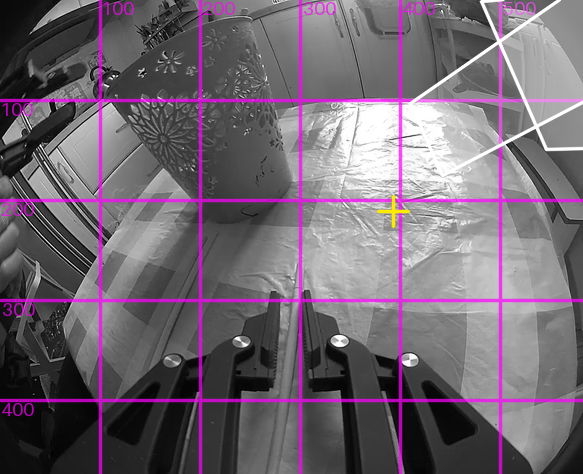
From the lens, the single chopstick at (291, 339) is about 12 cm away.
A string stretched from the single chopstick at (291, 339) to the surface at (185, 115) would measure 15 cm.
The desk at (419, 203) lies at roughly 15 cm from the camera.
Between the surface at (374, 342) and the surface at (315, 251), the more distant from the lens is the surface at (315, 251).
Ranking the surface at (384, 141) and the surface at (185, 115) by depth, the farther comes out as the surface at (384, 141).
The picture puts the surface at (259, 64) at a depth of 13 cm.
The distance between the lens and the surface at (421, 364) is 6 cm.
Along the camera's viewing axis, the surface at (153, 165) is 108 cm out.
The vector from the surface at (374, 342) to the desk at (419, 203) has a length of 11 cm.
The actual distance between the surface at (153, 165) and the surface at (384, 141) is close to 131 cm.
